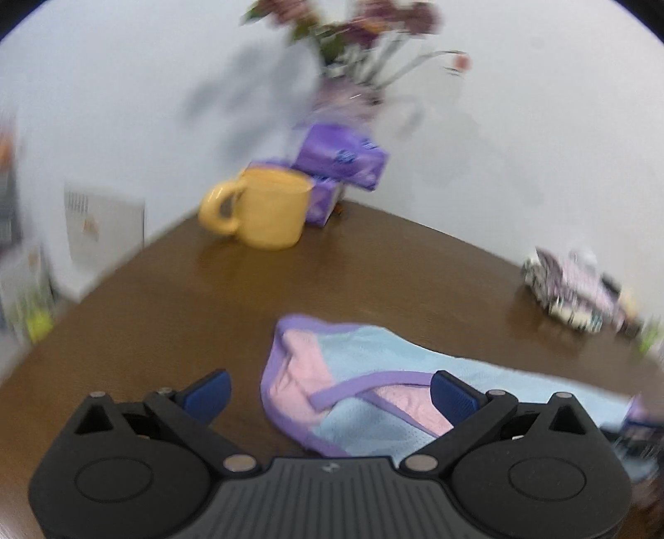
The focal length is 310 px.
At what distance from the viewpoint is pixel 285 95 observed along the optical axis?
55.7 centimetres

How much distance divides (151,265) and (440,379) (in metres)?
0.28

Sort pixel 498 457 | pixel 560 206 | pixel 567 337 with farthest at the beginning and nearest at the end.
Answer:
pixel 560 206
pixel 567 337
pixel 498 457

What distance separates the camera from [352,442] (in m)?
0.18

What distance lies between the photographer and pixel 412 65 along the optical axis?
49.0 centimetres

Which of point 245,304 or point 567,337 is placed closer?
point 245,304

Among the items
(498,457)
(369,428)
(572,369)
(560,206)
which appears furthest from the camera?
(560,206)

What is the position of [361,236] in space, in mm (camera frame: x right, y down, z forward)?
(47, -98, 476)

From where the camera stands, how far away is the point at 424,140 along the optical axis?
0.57 metres

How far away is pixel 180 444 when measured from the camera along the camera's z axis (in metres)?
0.06

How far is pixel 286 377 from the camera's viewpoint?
213 millimetres

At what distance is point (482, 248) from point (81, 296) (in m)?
0.74

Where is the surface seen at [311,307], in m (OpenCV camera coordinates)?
(-0.020, 0.007, 0.295)

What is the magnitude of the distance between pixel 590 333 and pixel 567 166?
39.6cm

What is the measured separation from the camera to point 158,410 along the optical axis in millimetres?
75

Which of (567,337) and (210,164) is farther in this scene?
(210,164)

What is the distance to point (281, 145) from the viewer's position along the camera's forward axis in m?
0.62

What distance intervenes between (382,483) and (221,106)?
2.507 feet

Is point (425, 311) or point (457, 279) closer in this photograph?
point (425, 311)

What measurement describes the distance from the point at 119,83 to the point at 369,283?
88.3 centimetres

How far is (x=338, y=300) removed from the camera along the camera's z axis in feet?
1.04

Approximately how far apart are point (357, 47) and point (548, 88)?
0.45m

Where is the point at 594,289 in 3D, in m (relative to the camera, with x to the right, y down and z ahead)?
(0.520, -0.020, 0.446)
